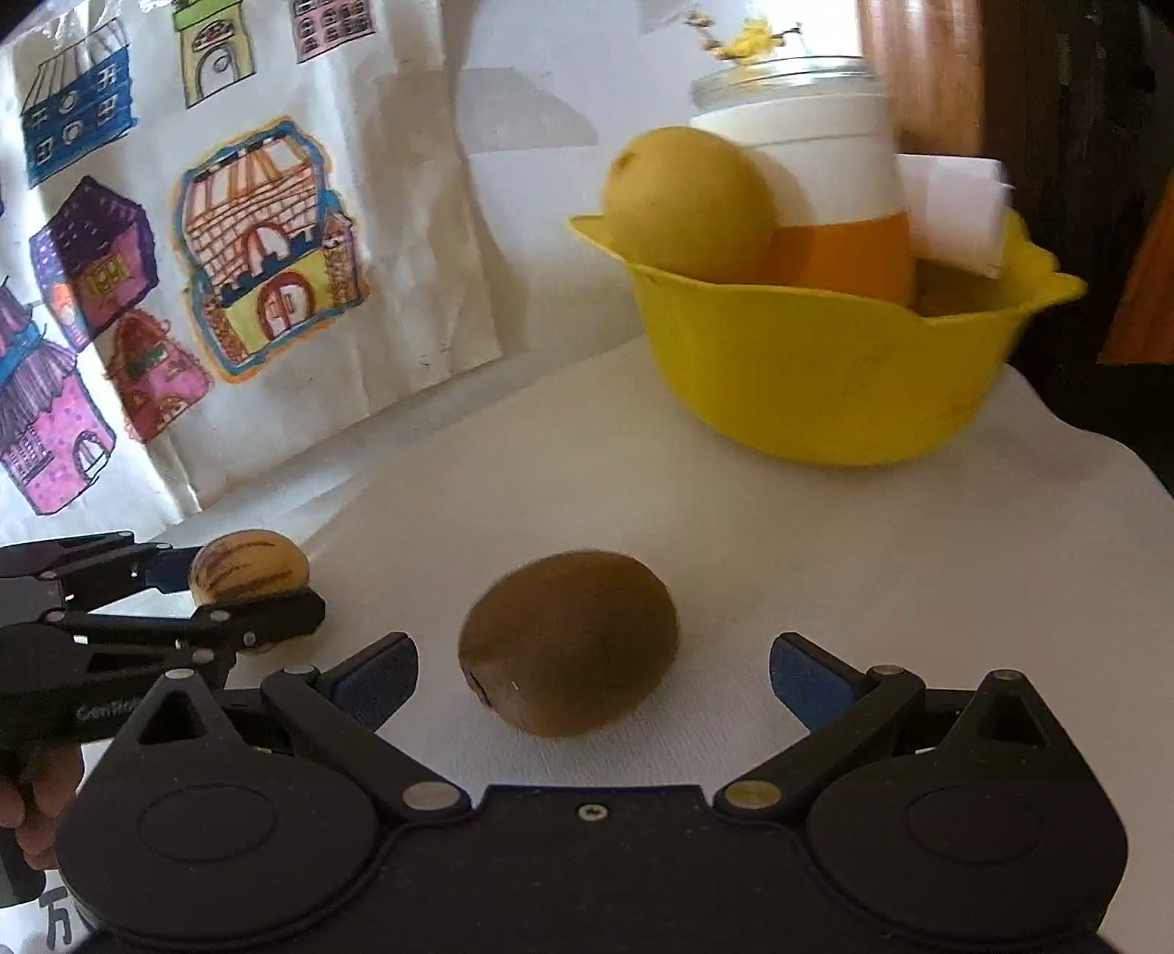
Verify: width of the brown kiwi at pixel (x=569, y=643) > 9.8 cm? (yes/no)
No

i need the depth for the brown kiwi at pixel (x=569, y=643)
140 mm

